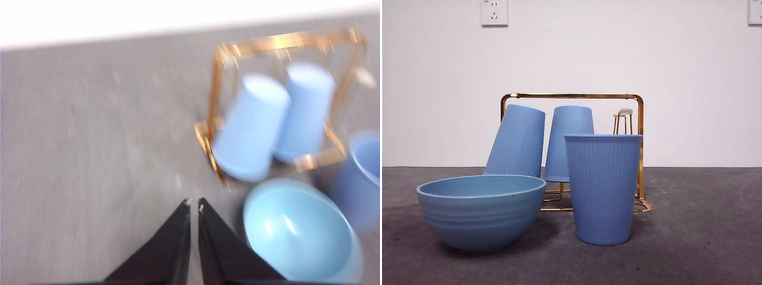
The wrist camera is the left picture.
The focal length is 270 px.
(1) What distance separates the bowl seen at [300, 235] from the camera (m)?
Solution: 0.343 m
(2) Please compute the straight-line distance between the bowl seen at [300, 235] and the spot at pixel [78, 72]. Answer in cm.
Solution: 54.2 cm
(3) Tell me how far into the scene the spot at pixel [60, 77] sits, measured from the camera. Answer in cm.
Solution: 58.4 cm
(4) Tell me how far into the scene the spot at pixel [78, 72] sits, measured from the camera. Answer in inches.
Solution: 23.6 in
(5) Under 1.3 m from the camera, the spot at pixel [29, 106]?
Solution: yes
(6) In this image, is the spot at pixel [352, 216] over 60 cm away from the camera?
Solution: no
